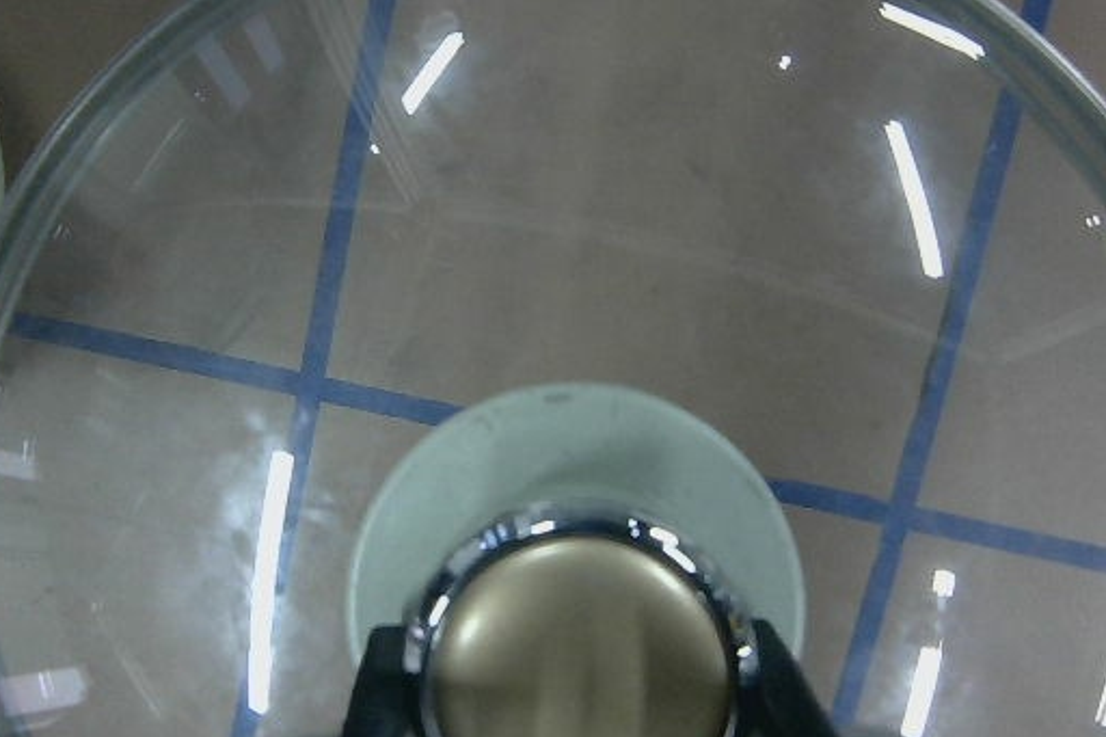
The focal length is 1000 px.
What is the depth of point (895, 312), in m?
0.386
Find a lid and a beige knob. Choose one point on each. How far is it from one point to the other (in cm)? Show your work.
Lid: pixel (677, 137), depth ~ 35.8 cm
Beige knob: pixel (582, 681), depth ~ 13.7 cm
Offset in the image plane ~ 12.3 cm
Depth offset = 35.8 - 13.7 = 22.1 cm
Distance = sqrt(offset in the image plane**2 + depth offset**2) = sqrt(12.3**2 + 22.1**2) = 25.3 cm
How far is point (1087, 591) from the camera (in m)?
0.394
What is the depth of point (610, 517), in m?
0.142
